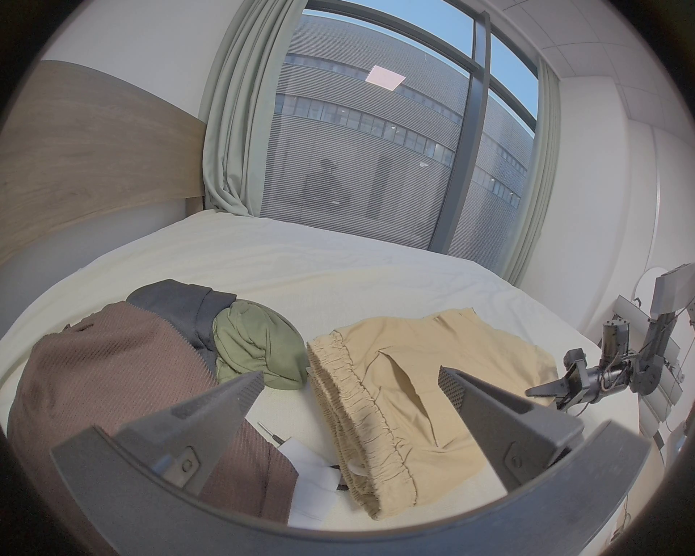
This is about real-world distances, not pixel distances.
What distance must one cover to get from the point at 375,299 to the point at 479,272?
991 mm

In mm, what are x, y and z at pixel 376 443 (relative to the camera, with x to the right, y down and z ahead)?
(20, 111, 101)

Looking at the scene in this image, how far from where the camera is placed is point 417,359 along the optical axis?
0.660 ft

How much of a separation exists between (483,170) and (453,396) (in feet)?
5.667

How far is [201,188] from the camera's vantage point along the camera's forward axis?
74.1 centimetres

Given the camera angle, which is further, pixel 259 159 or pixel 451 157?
pixel 451 157

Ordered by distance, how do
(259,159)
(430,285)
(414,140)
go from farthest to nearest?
(414,140), (259,159), (430,285)

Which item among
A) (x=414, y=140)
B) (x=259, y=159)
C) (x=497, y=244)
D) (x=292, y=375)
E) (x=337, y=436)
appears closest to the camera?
(x=337, y=436)

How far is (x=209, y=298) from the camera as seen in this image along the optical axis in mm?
203

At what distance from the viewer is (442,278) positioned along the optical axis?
66.7 centimetres

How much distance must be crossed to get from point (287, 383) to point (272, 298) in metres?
0.170

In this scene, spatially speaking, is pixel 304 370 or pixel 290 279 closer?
pixel 304 370

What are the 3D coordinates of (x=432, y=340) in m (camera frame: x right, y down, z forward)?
(0.131, 0.095, 0.267)

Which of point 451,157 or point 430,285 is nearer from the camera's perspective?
point 430,285

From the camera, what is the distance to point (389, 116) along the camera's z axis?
0.952 metres

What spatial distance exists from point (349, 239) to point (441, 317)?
0.685 m

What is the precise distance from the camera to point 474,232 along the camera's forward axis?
4.417 ft

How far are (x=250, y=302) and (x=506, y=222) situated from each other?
204.5cm

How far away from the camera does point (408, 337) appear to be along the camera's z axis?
248 millimetres

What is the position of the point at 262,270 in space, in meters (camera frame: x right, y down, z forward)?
(-0.187, -0.019, 0.391)

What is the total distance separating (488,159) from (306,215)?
148.3cm

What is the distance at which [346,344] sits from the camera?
0.172 metres

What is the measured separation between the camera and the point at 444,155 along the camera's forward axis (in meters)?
1.139
